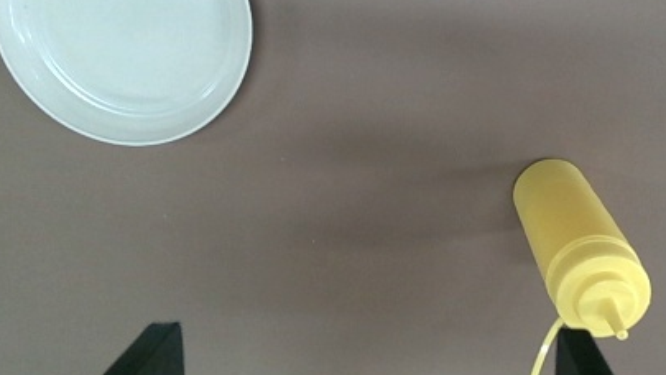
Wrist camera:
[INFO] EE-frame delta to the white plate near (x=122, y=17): 21.8 cm left; 9.4 cm up; 35.1 cm forward
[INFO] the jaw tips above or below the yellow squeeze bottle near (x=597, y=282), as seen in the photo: below
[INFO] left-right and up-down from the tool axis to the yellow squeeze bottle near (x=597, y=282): 12.5 cm right; 7.3 cm down
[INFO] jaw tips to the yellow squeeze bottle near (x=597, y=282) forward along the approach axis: 22.3 cm
